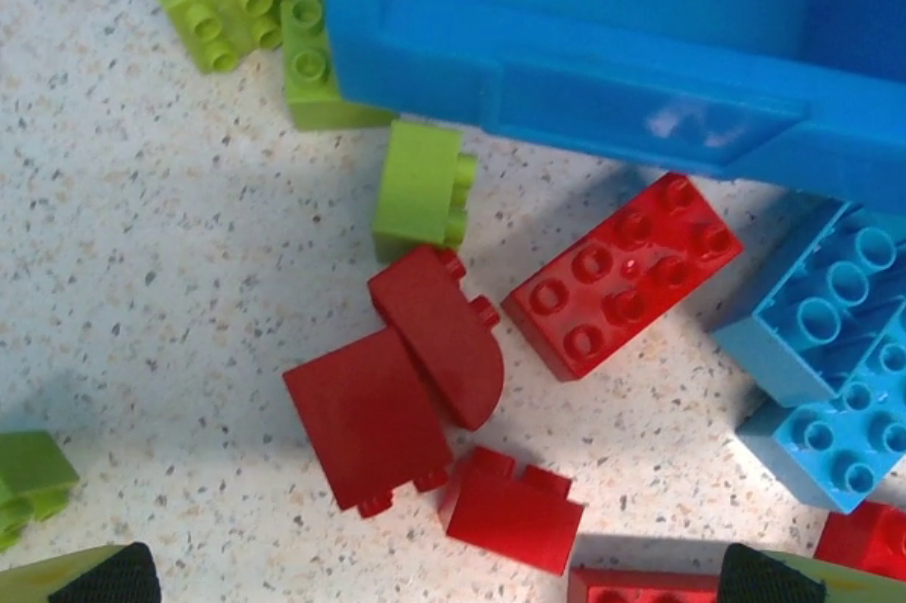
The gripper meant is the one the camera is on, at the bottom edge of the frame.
The off-center distance of the red lego located at <579, 309> from the gripper centerline is 3.9 cm right.
Reaching the lime brick located at <428, 178> means the fingers travel 0.4 cm left, 4.6 cm up and 9.3 cm forward.
The axial distance from the jaws to the small blue brick located at <829, 450> is 6.8 cm.
The axial distance from the jaws to the red lego located at <579, 309> is 8.9 cm.
The lateral move that lines the hand up with the small blue brick located at <829, 450> is 10.8 cm right.
